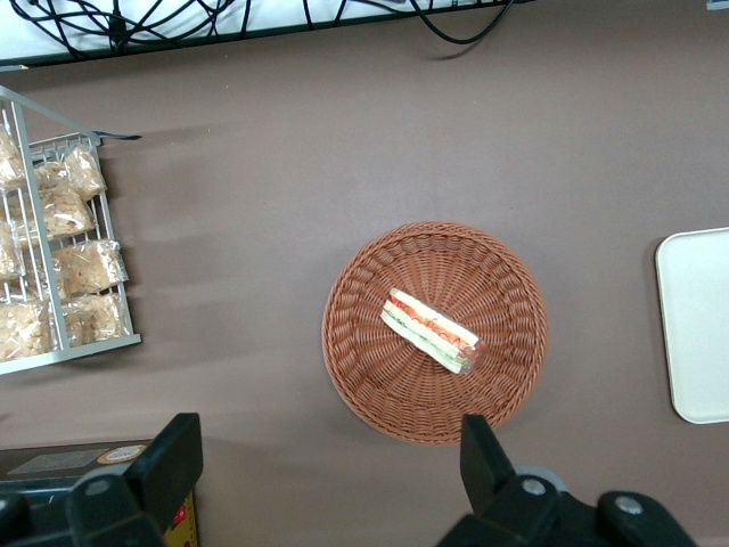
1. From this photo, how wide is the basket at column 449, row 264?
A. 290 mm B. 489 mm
A
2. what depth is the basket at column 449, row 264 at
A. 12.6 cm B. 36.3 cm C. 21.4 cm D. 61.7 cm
D
